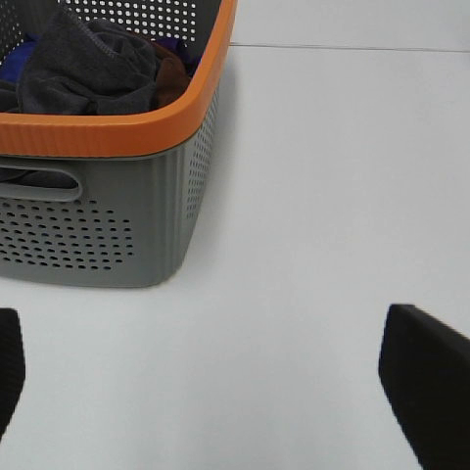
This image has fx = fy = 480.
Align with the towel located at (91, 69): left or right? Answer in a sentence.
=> In this image, the towel located at (91, 69) sits on the gripper's left.
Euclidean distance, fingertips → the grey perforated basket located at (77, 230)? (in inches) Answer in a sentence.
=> From the end effector fingertips to the grey perforated basket located at (77, 230) it is 9.8 inches.
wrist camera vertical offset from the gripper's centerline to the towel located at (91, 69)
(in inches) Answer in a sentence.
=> Looking through the wrist camera, the vertical separation between the gripper's forward line and the towel located at (91, 69) is 1.5 inches up.
